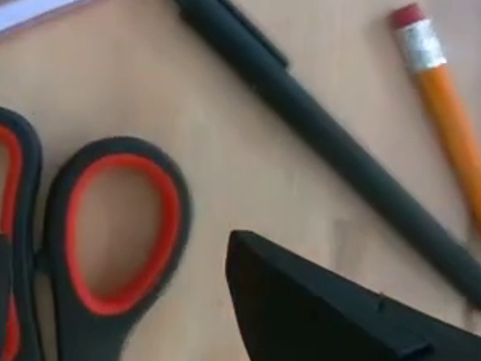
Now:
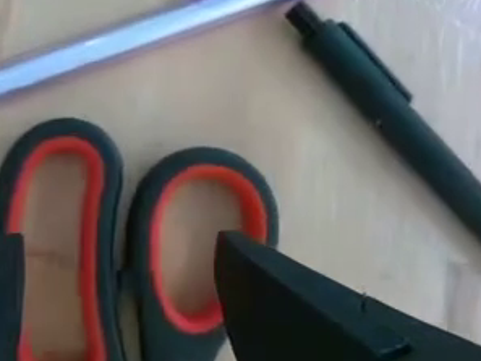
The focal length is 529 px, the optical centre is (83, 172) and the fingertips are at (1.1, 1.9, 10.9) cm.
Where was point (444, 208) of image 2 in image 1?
[328, 167]
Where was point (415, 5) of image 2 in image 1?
out of view
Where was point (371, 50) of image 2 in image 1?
[246, 19]
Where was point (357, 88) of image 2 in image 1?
[235, 55]
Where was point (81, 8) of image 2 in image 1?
out of view
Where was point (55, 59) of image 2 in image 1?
out of view
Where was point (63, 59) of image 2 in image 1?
out of view
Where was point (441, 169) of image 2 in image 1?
[322, 130]
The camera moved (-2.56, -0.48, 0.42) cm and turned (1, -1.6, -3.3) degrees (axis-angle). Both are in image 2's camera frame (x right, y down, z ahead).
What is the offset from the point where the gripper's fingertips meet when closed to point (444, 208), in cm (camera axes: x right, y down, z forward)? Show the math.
Match in image 1: (328, 167)
Lens distortion: small
Without the rotation = (328, 167) rotated by (-1, 1.6, 3.3) degrees = (346, 191)
Parallax in x = 346 - 444 = -98 px
Pixels from centre = 346 - 83 = 263 px
Depth = (focal length * move right - pixels from centre * move ahead) / parallax = (529 * (-2.56) - 263 * 0.42) / (-98) = (-1354.24 - 110.46) / (-98) = -1464.7 / (-98) = 14.9 cm
Right of the camera = (x - centre x) * depth / focal length = (444 - 83) * 14.9 / 529 = 10.2 cm
Down from the camera = (y - centre y) * depth / focal length = (208 - 172) * 14.9 / 529 = 1.0 cm
Offset = (right, down, depth) - fingertips = (10.2, 1.0, 14.9) - (1.1, 1.9, 10.9) = (9.1, -0.9, 4.0) cm
Between the fingers? no
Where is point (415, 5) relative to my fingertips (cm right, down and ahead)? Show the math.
Match in image 1: out of view, so can't triangulate
Estimated depth: about 14.7 cm
Right of the camera = (x - centre x) * depth / focal length = (415 - 83) * 14.7 / 529 = 9.2 cm
Down from the camera = (y - centre y) * depth / focal length = (5 - 172) * 14.7 / 529 = -4.6 cm
Offset = (right, down, depth) - fingertips = (9.2, -4.6, 14.7) - (1.1, 1.9, 10.9) = (8.1, -6.5, 3.8) cm
Between the fingers? no
